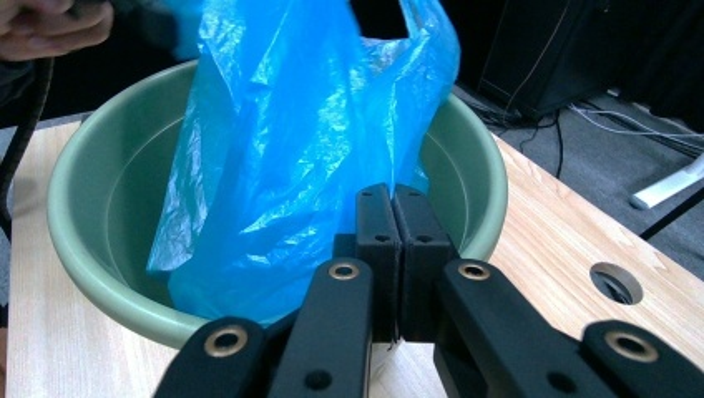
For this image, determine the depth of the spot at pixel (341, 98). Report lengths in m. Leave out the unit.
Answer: 0.148
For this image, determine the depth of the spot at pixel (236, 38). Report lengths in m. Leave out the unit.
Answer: 0.146
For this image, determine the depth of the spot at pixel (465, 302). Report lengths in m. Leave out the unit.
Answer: 0.062
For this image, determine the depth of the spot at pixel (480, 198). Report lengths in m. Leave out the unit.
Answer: 0.181
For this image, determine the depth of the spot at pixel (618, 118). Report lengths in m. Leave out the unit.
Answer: 1.747
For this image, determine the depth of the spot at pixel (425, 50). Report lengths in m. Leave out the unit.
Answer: 0.158
